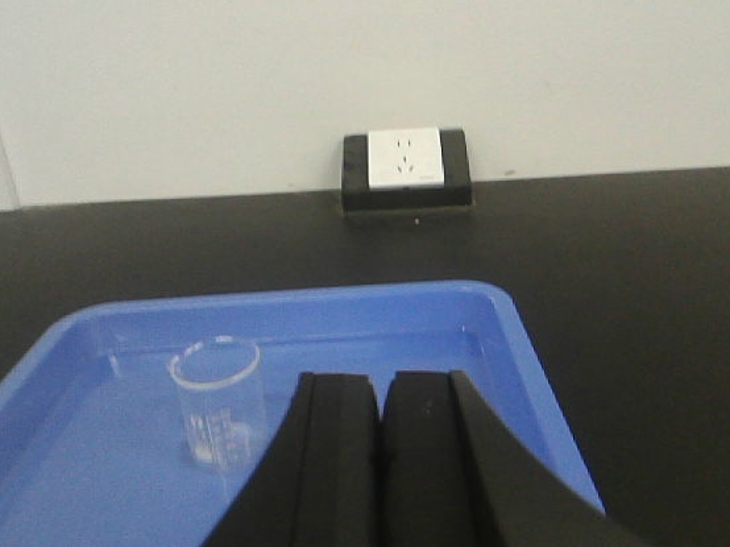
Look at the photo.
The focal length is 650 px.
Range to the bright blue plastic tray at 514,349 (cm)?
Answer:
41.2 cm
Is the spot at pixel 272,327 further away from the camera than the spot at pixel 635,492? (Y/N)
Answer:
Y
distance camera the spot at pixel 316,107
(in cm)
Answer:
77.2 cm
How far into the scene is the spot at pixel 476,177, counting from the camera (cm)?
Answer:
79.9 cm
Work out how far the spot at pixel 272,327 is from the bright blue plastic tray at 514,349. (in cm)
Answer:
18.0 cm
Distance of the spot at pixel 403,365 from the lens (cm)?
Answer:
45.4 cm
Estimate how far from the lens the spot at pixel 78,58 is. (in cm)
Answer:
76.0 cm
